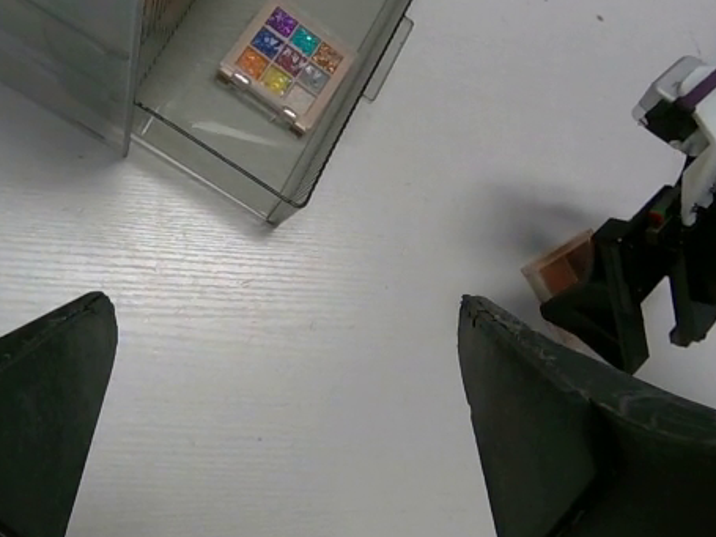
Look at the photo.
### How far the fingers are from the glittery multicoloured palette? Reply in plain English.
Estimated at 29.2cm.

